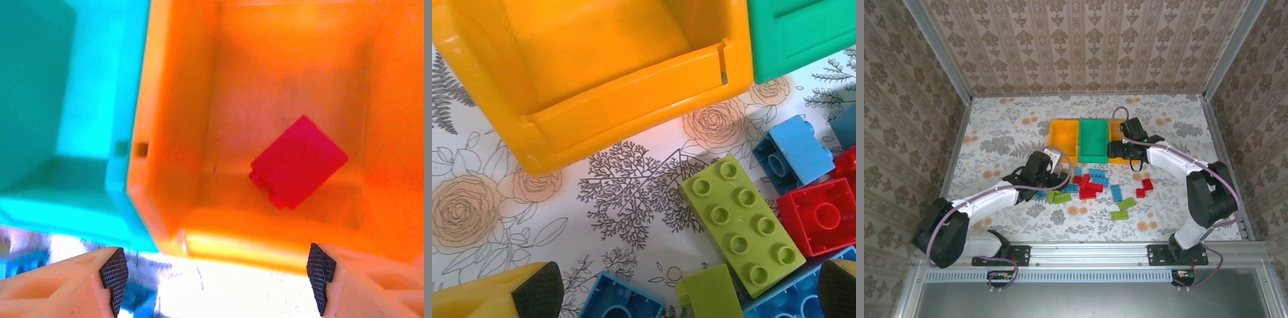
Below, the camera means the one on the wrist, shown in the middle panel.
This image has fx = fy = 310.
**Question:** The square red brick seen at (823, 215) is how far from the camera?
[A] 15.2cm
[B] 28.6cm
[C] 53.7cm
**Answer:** [A]

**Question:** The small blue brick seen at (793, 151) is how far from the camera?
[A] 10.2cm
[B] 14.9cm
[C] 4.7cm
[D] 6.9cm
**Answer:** [B]

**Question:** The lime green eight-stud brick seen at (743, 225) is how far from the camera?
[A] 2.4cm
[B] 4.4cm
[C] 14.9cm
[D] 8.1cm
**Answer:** [C]

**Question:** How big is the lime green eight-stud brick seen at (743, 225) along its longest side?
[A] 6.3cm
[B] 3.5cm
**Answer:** [A]

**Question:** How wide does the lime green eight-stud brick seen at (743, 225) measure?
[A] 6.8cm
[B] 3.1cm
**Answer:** [B]

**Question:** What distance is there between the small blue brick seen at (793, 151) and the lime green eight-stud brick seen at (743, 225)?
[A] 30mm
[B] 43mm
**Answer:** [B]

